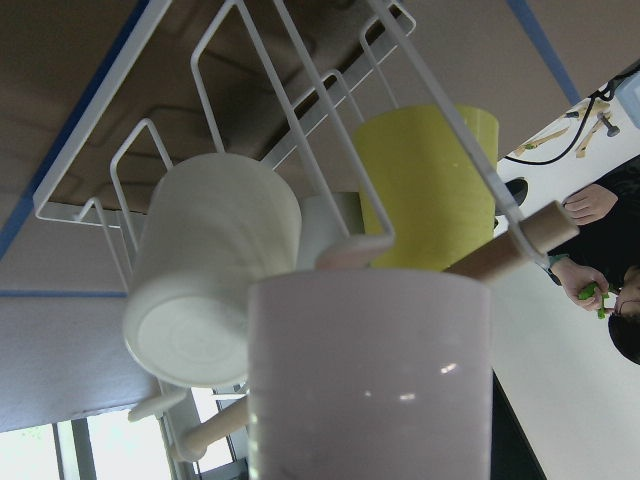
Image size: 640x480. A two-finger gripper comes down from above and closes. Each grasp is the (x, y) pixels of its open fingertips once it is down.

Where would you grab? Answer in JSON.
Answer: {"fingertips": [[87, 162], [139, 164]]}

